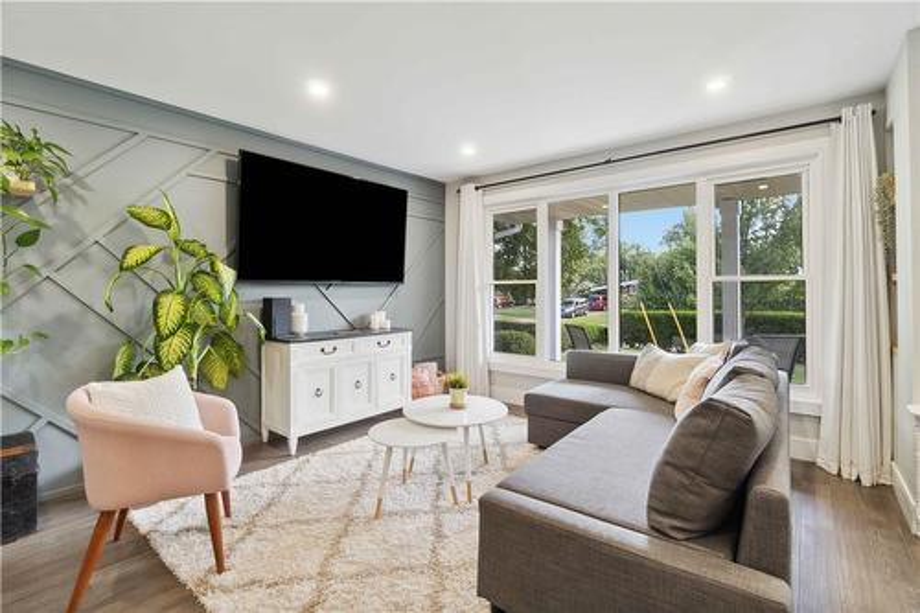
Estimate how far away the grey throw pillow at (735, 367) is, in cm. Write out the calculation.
Opposite edges: (707, 385), (779, 371)
Real size ≈ 32.3 cm
Size in the image = √((779 − 707)² + (385 − 371)²) = 73 px
Focal length ≈ 430 px
Distance = focal length × real size / size in the image = 430 × 32.3 / 73 = 190.3 cm
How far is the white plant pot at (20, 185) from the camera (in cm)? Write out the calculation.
Opposite edges: (8, 183), (36, 190)
Real size ≈ 15.7 cm
Size in the image = √((36 − 8)² + (190 − 183)²) = 29 px
Distance = focal length × real size / size in the image = 430 × 15.7 / 29 = 232.8 cm
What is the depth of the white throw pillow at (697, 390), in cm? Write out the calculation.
Opposite edges: (717, 353), (677, 420)
Real size ≈ 41.4 cm
Size in the image = √((717 − 677)² + (420 − 353)²) = 78 px
Distance = focal length × real size / size in the image = 430 × 41.4 / 78 = 228.2 cm
